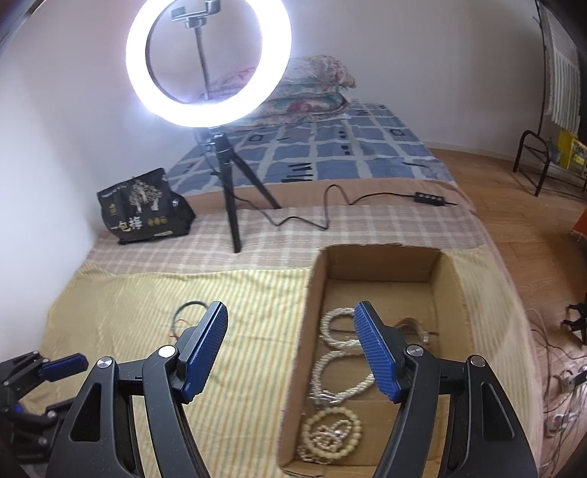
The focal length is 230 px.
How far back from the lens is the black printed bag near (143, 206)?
Approximately 41.9 cm.
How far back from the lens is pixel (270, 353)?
Approximately 25.4 cm.
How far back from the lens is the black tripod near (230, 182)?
Approximately 36.9 cm.
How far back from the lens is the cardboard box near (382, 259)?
Approximately 27.8 cm.
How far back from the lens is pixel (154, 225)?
Approximately 43.2 cm.
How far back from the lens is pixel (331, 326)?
Approximately 26.3 cm.
